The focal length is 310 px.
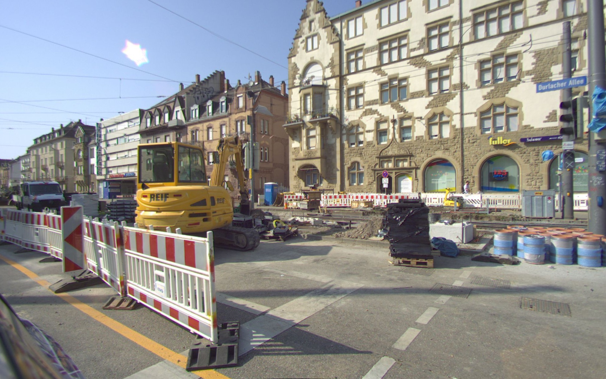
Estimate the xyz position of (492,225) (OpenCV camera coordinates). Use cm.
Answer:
(751, 140, 1218)

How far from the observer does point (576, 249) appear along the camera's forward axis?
5.74 meters

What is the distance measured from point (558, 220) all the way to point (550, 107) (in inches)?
487

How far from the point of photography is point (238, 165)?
36.3 feet

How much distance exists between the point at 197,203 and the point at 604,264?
763 centimetres

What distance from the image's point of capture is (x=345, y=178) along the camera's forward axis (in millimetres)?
31505

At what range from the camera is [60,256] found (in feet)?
21.9

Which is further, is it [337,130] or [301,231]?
[337,130]

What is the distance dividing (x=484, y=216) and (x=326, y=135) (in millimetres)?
19737

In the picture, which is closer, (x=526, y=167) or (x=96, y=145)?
(x=526, y=167)

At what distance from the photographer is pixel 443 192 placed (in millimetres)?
26583

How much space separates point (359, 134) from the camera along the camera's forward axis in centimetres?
3079

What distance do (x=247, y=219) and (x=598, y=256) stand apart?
844 cm

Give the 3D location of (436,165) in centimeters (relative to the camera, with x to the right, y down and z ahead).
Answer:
(1181, -190, 2696)

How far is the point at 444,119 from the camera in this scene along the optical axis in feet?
85.6

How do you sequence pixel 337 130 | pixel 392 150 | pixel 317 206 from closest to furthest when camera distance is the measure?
pixel 317 206 → pixel 392 150 → pixel 337 130

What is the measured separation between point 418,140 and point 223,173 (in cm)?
2229

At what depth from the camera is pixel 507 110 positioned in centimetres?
2346

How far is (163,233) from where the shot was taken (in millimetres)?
6408

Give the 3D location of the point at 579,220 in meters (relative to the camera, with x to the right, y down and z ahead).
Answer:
(11.82, 1.30, 13.23)

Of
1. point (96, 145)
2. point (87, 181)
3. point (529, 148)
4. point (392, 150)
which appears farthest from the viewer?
point (87, 181)

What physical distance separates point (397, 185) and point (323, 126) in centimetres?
957

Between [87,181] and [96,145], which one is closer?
[96,145]
